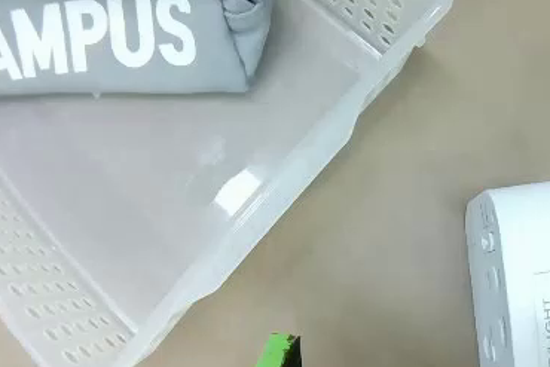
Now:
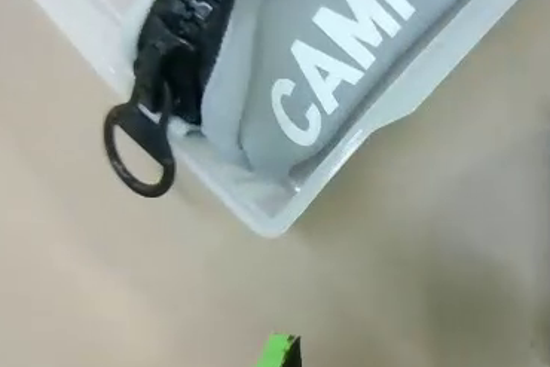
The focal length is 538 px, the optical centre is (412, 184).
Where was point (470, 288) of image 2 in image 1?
out of view
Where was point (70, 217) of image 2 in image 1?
out of view
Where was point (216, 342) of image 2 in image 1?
out of view
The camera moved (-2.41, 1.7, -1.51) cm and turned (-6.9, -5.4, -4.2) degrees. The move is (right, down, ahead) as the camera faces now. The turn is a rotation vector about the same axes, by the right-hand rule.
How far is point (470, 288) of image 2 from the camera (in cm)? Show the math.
Match in image 1: out of view, so can't triangulate
Depth by eye: about 27.4 cm
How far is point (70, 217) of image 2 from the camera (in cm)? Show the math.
Match in image 1: out of view, so can't triangulate
Depth by eye: about 26.8 cm
